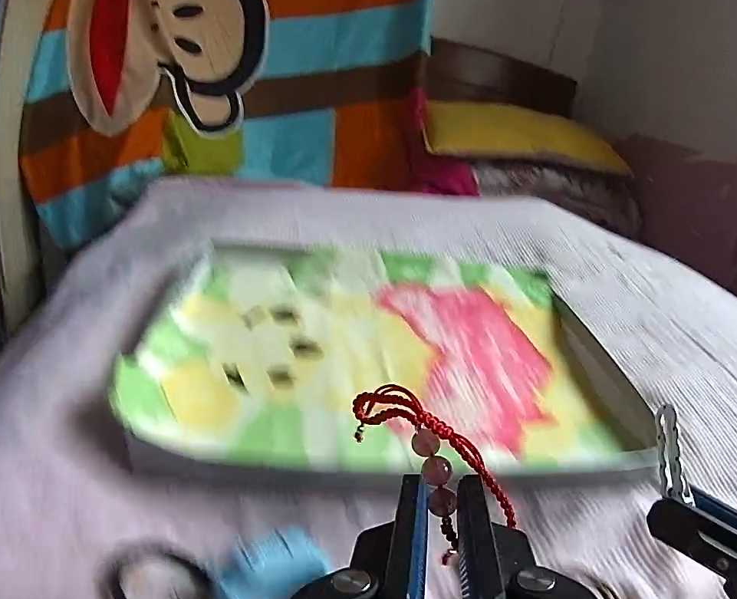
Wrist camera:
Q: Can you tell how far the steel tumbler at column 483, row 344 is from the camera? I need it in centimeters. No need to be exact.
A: No steel tumbler in view
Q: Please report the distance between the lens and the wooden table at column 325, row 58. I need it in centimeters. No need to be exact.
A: Wooden table not visible
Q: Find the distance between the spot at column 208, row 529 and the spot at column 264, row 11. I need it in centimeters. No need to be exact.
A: 156
